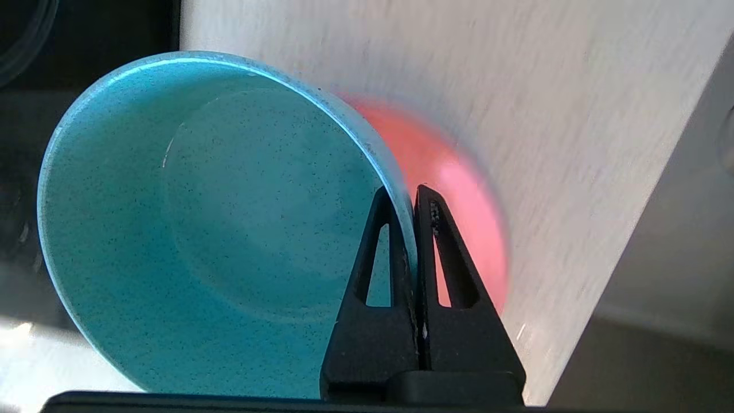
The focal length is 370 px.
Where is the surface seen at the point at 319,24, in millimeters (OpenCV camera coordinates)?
(-28, -106, 210)

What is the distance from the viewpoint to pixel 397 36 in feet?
0.693

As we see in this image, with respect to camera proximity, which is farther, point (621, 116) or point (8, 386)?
point (8, 386)

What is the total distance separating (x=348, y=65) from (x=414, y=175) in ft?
0.247

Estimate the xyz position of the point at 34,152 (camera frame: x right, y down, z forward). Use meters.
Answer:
(-0.218, -0.039, 0.239)

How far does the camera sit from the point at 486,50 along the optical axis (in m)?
0.212

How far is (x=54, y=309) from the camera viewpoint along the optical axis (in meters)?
0.278

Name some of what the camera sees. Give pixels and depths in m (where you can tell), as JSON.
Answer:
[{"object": "teal bowl", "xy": [218, 223]}, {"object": "salmon-pink plate", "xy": [452, 183], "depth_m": 0.230}]

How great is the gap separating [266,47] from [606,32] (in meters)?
0.194

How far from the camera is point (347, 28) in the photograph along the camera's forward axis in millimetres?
210

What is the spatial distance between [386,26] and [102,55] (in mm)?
170

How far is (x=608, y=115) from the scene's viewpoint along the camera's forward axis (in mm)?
221

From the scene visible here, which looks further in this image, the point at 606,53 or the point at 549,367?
the point at 549,367

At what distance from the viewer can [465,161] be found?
0.751ft

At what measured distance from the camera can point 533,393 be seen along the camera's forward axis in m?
0.281

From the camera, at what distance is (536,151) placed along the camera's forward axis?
0.228 meters

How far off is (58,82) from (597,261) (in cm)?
36.3
